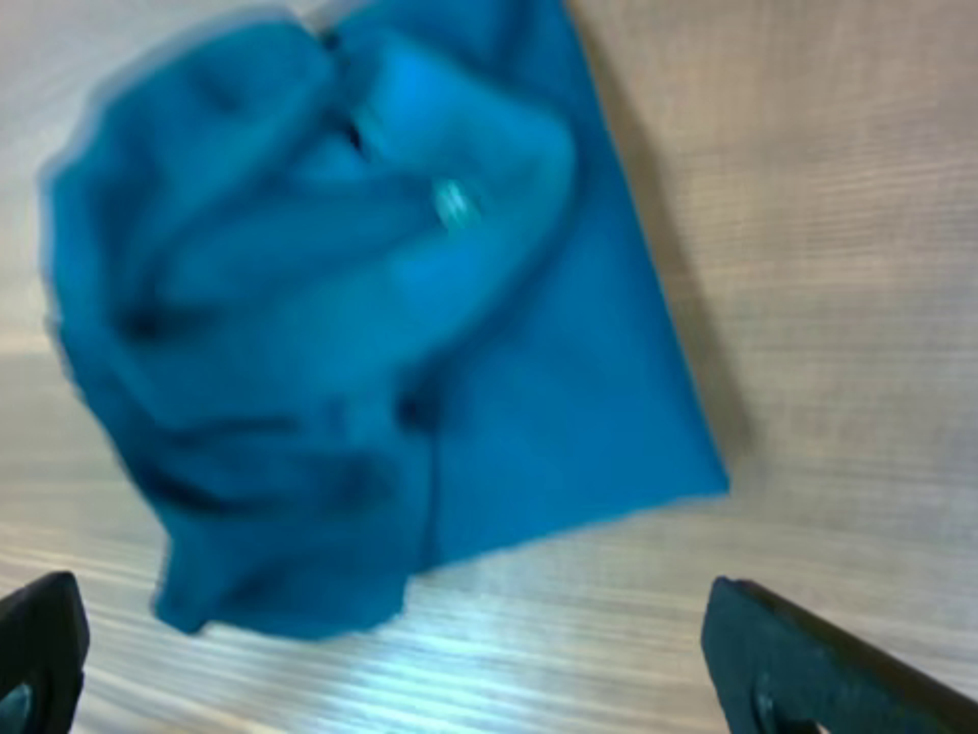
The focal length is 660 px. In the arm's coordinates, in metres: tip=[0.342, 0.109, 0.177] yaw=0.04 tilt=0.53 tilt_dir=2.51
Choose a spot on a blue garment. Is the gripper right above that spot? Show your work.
Blue garment: pixel (377, 368)
Going straight down, the gripper lands at: (599, 418)
Gap right in the picture ≈ -0.074 m
Gap up in the picture ≈ 0.018 m
Picture right, in the arm's axes = (cos(yaw), sin(yaw)) = (cos(0.04), sin(0.04)) = (0.999, 0.040)
Picture up, in the arm's axes = (-sin(yaw), cos(yaw)) = (-0.040, 0.999)
Move = gap right × picture right + gap up × picture up = -0.074 × (0.999, 0.040) + 0.018 × (-0.040, 0.999) = (-0.075, 0.015) m
New position = tip + move = (0.342, 0.109) + (-0.075, 0.015) = (0.267, 0.124) m
Length of the move = √((-0.075)² + 0.015²) = 0.076 m
Lined up (within 0.02 m)? 0.076 ≥ 0.02, so no
